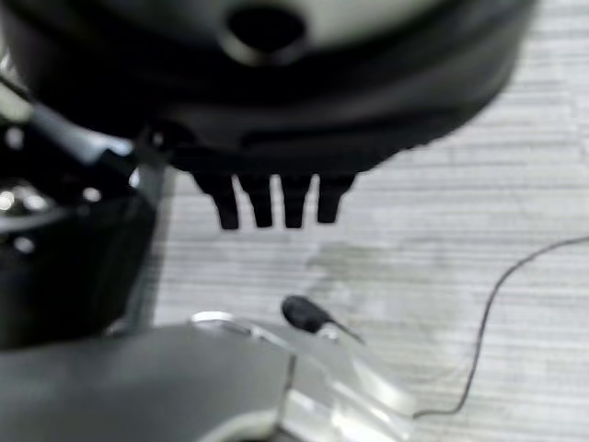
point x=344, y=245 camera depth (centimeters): 56.4
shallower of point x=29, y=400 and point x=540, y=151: point x=29, y=400
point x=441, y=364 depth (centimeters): 50.2
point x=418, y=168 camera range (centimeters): 56.2
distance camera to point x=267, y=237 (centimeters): 60.0
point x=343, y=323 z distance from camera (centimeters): 53.6
